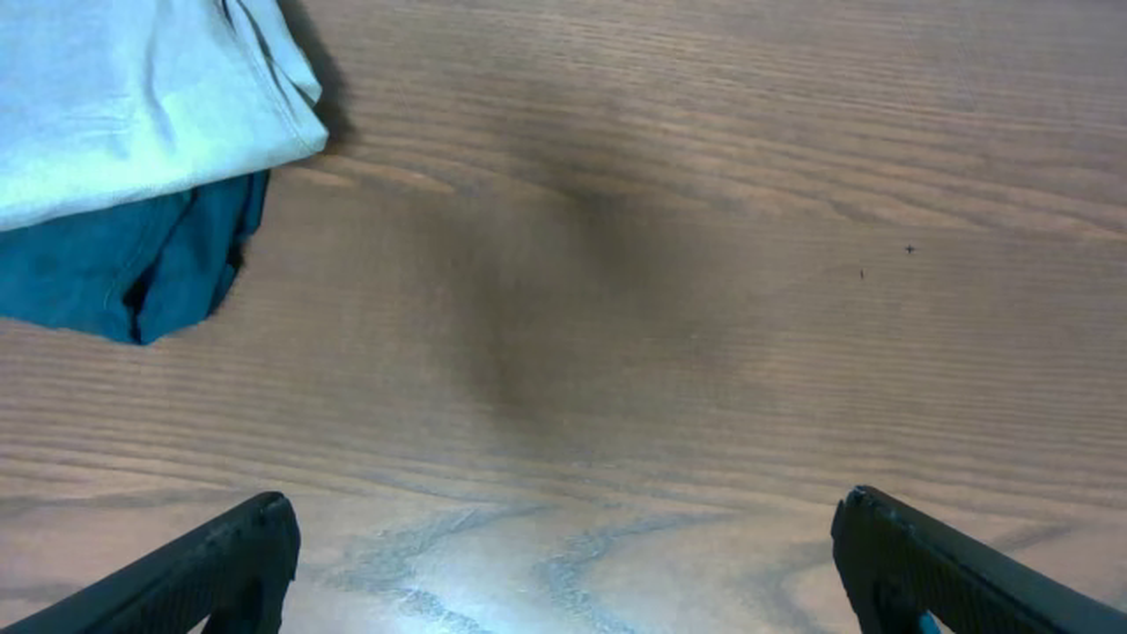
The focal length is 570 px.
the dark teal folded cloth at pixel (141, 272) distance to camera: 0.295 metres
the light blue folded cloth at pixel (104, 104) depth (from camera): 0.288 metres
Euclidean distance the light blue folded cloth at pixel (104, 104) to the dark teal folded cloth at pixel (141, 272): 0.086 metres
